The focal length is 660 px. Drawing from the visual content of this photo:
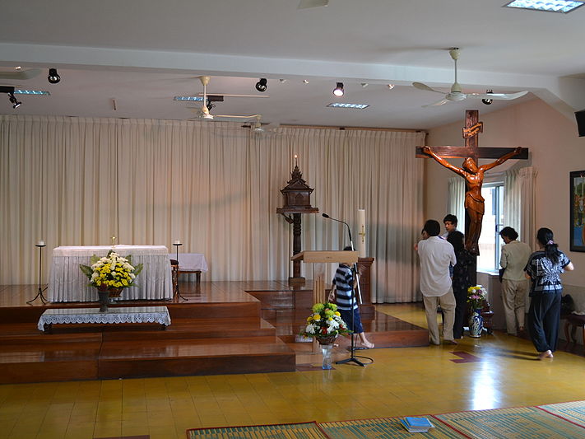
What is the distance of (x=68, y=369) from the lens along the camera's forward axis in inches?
274

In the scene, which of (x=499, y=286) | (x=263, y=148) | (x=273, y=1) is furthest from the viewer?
(x=263, y=148)

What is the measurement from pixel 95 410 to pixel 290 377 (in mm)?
2161

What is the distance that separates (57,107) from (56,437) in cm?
716

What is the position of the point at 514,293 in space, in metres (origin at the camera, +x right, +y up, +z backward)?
(3.23, -1.08, -9.57)

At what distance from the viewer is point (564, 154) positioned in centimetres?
921

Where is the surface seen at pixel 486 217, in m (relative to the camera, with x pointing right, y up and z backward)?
(3.39, 0.03, -11.47)

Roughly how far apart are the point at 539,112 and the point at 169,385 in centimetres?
667

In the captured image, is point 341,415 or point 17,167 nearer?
point 341,415

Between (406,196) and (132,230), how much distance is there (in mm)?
5485

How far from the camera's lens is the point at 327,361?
7607mm

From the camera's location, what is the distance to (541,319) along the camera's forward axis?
807 cm

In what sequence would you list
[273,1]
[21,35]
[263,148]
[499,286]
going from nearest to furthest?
1. [273,1]
2. [21,35]
3. [499,286]
4. [263,148]

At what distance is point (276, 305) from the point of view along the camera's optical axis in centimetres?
1089

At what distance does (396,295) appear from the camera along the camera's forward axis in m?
13.4

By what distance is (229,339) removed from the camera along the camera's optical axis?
8.22 metres

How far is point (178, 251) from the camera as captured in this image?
12.3 m

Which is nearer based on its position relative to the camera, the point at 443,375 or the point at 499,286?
the point at 443,375

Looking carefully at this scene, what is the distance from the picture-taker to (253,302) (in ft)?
29.8

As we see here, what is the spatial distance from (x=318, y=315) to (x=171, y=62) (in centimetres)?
327

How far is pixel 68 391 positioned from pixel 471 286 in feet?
19.6

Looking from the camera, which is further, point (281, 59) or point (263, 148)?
point (263, 148)

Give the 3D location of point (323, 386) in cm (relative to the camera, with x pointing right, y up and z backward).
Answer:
(32, -171, -675)
